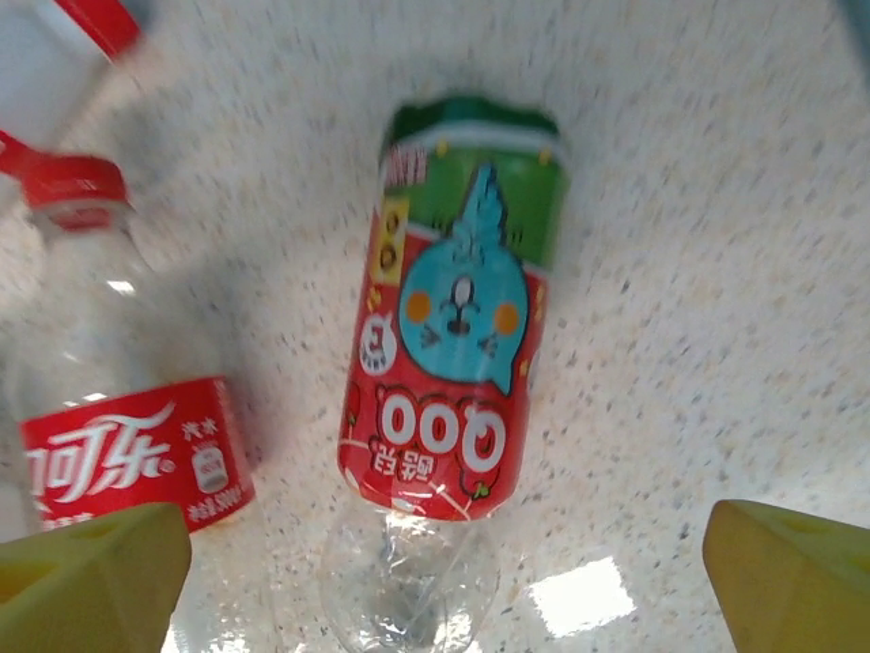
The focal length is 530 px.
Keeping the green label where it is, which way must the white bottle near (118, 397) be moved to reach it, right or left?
right
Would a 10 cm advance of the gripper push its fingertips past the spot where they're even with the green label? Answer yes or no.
yes
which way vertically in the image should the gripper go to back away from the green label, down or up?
down
